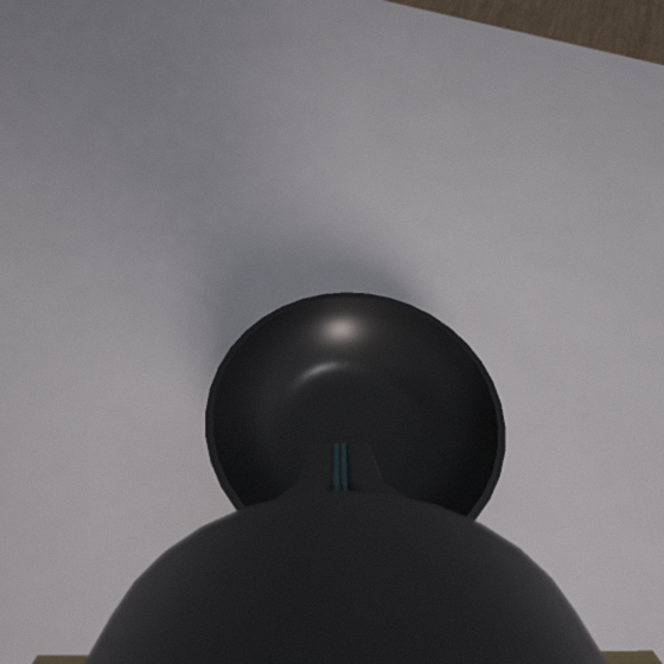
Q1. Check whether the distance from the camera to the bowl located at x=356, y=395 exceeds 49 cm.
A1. No.

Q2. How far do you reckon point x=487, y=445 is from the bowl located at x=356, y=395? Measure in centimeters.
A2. 6.3 cm.

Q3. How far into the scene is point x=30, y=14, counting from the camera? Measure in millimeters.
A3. 433 mm.

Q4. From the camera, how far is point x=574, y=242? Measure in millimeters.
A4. 308 mm.

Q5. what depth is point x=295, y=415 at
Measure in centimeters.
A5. 22.9 cm.

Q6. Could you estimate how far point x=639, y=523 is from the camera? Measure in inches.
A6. 8.4 in.

